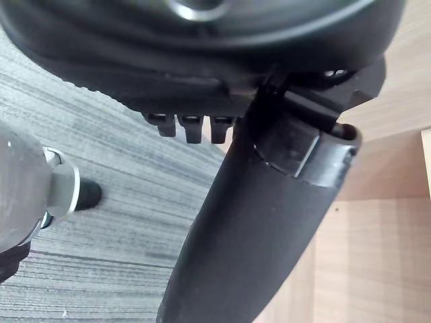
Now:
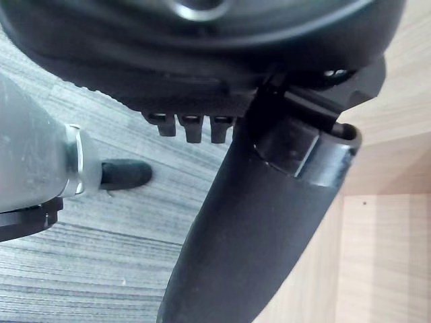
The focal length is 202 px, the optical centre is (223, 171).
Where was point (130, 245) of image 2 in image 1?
[72, 268]
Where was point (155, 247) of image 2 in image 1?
[106, 269]
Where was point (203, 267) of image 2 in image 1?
on the gripper
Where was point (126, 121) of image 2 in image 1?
[71, 120]
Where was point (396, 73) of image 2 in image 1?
hidden
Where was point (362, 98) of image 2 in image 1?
on the gripper
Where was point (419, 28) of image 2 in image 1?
hidden
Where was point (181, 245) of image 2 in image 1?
[139, 264]
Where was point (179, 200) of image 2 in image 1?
[137, 211]
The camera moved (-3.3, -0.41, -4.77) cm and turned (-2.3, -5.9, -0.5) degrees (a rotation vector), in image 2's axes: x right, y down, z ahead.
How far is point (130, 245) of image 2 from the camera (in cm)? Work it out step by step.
In image 1: (72, 268)
Lens distortion: small
Without the rotation = (72, 268) rotated by (2.3, 5.9, 0.5) degrees = (104, 251)
Shift in x = 104 − 130 = -26 px
Pixels from centre = 104 − 223 = -119 px
Depth = (focal length × move right − pixels from centre × move ahead) ÷ shift = (202 × (-3.3) − (-119) × (-4.77)) ÷ (-26) = (-666.6 − 567.63) ÷ (-26) = -1234.23 ÷ (-26) = 47.5 cm
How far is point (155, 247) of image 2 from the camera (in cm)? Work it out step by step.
In image 1: (106, 269)
Lens distortion: small
Without the rotation = (106, 269) rotated by (2.3, 5.9, 0.5) degrees = (133, 254)
Shift in x = 133 − 155 = -22 px
Pixels from centre = 133 − 223 = -90 px
Depth = (focal length × move right − pixels from centre × move ahead) ÷ shift = (202 × (-3.3) − (-90) × (-4.77)) ÷ (-22) = (-666.6 − 429.3) ÷ (-22) = -1095.9 ÷ (-22) = 49.8 cm
